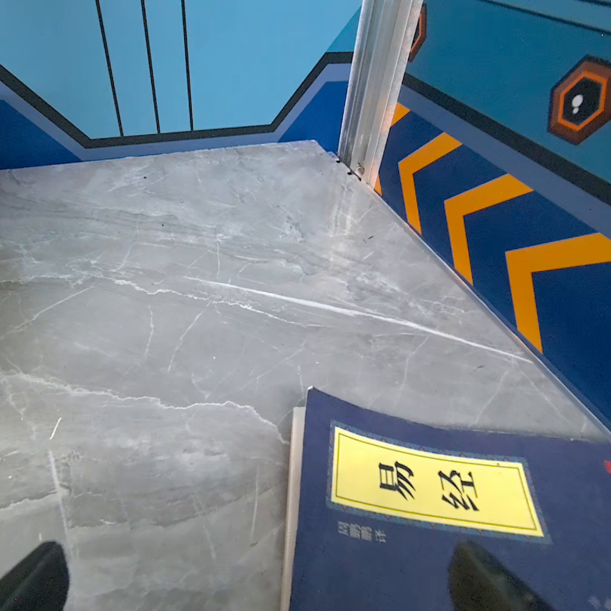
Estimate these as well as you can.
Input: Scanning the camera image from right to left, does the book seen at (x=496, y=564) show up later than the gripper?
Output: No.
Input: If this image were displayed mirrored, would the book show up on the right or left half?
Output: Left.
